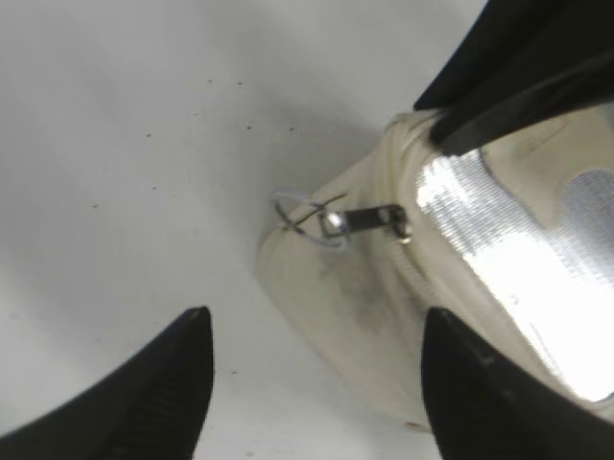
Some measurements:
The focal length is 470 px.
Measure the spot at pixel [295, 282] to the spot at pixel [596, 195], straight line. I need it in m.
0.150
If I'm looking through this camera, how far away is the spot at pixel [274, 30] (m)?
0.337
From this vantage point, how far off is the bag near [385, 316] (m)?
0.194
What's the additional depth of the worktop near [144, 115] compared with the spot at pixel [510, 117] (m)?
0.123
